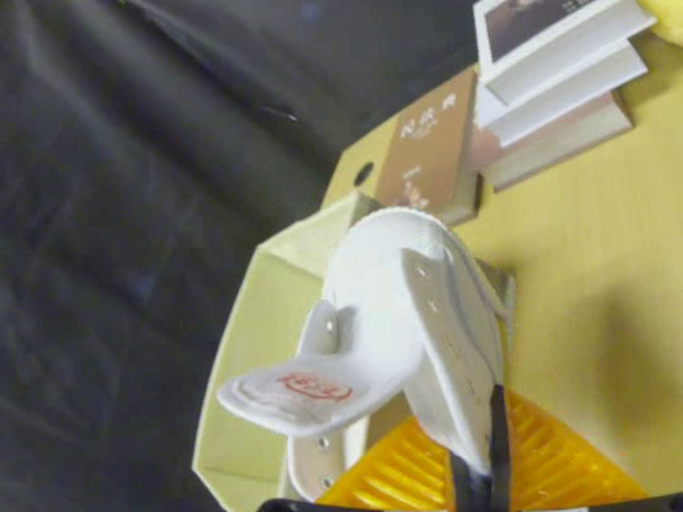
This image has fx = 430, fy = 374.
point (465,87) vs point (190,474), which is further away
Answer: point (190,474)
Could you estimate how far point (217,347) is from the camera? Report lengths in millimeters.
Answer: approx. 909 millimeters
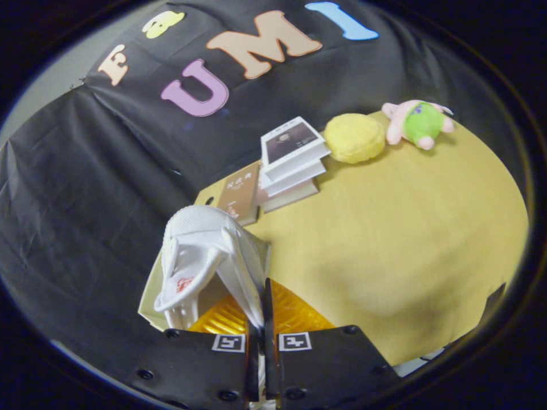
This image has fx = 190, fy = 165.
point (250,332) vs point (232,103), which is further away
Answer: point (232,103)
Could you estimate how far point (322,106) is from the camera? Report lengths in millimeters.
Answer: approx. 703 millimeters
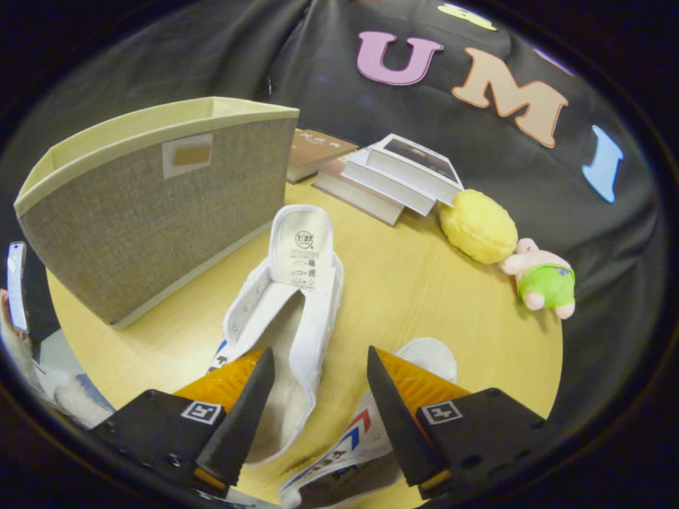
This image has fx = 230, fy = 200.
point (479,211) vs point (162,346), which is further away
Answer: point (479,211)
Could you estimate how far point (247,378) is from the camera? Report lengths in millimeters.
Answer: approx. 96 millimeters
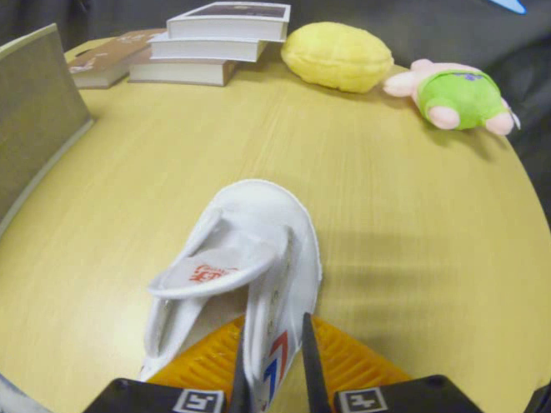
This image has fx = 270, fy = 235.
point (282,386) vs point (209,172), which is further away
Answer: point (209,172)
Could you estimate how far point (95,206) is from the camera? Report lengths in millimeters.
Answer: approx. 208 millimeters
